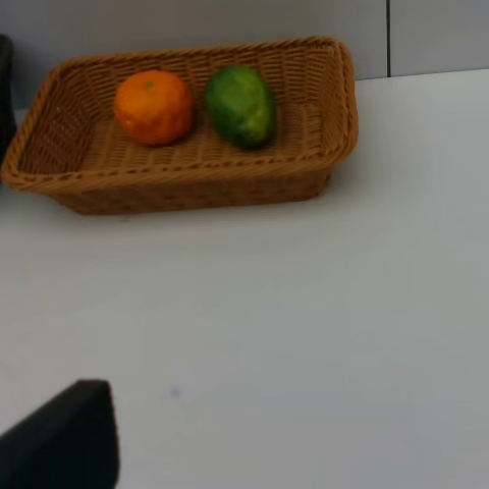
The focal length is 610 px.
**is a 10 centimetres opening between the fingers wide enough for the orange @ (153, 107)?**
Yes.

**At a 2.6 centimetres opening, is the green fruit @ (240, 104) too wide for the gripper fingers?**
Yes.

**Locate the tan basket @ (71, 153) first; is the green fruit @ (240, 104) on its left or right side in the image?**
Right.

